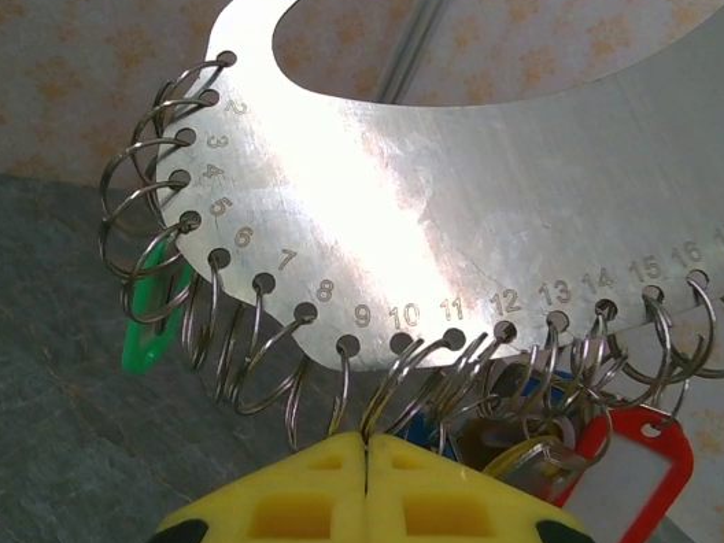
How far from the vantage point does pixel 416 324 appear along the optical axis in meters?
0.099

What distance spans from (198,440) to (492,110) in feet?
1.158

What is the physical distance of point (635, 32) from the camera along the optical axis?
624 mm

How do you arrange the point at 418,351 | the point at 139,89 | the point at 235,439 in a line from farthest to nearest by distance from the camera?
the point at 139,89
the point at 235,439
the point at 418,351

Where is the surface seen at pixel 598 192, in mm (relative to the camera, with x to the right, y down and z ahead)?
(47, -16, 104)

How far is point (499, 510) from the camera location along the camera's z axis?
6.6 cm

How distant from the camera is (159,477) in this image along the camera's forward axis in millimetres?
352

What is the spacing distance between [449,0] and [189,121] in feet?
2.750

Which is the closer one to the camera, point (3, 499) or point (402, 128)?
point (402, 128)

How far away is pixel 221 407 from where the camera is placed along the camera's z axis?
0.427 meters

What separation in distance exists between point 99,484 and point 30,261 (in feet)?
0.803

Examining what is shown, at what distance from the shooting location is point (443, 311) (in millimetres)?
100

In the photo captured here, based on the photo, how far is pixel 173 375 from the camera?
43.6cm

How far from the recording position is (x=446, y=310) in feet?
0.327

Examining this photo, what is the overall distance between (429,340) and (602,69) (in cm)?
67.7

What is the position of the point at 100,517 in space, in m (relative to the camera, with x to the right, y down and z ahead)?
(-0.152, 0.143, 0.314)

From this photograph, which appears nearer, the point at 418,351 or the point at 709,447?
the point at 418,351

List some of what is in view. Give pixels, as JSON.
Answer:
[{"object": "green tag", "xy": [146, 333]}, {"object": "keys", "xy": [529, 450]}, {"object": "keyring", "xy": [453, 385]}]
